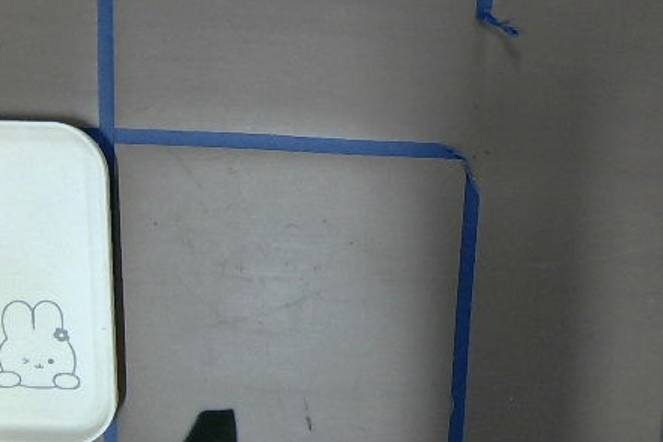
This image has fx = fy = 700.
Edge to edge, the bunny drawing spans 2 inches.
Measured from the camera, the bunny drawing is 19 inches away.
